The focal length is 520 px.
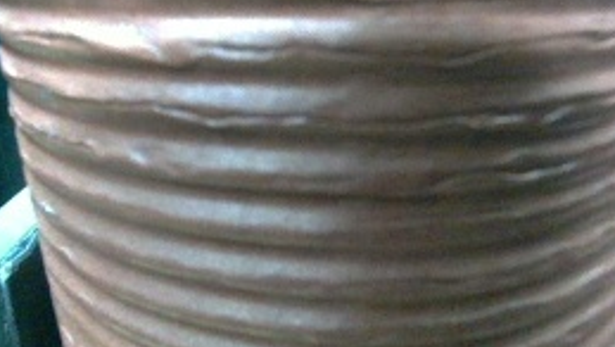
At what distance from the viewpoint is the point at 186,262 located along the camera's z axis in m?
0.049

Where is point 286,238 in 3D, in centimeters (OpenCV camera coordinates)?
(-0.2, 0.6, 4.7)

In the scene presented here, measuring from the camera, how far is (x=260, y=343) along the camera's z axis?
0.166 ft

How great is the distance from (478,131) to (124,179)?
0.033 meters

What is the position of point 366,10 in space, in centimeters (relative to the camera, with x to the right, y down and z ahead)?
(0.5, -1.3, 4.1)

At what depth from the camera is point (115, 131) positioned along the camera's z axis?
47 millimetres

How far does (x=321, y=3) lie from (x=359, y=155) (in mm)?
13

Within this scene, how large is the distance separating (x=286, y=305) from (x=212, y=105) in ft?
0.065

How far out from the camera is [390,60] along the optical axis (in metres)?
0.042

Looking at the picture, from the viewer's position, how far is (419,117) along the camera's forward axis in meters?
0.045

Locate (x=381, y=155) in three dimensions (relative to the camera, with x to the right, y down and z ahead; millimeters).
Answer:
(6, -2, 45)

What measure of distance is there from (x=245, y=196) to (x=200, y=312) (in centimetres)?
1.3

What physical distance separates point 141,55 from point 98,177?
1.3cm

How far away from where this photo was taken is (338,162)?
1.78 inches

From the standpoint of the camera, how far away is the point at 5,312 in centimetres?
6.3

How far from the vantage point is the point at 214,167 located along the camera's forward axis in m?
0.046

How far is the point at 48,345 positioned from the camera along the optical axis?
0.232 ft
